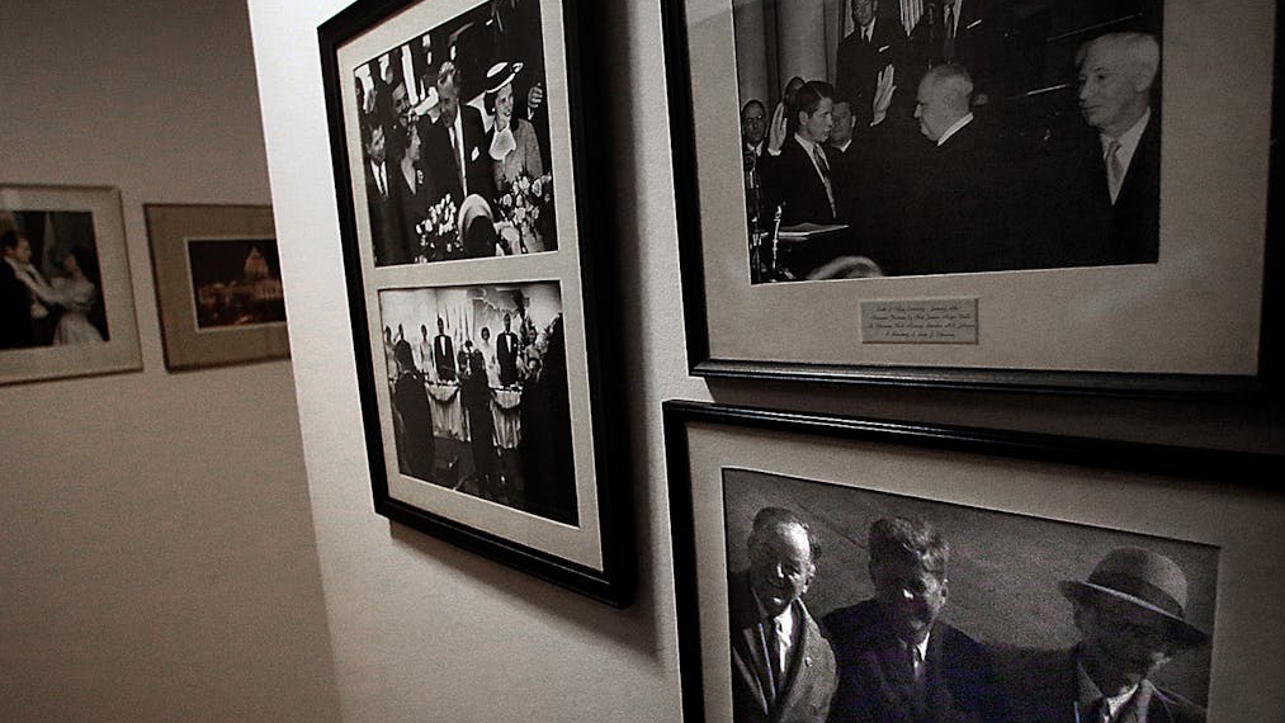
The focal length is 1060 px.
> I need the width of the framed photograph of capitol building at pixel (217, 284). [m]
Maybe 0.337 meters.
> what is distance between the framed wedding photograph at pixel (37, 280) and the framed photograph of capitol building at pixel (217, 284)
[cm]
Estimated: 36.2 centimeters.
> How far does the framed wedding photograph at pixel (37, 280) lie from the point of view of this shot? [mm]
Roughly 1936 millimeters.
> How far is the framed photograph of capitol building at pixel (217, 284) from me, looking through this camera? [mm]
Its depth is about 2206 millimeters.
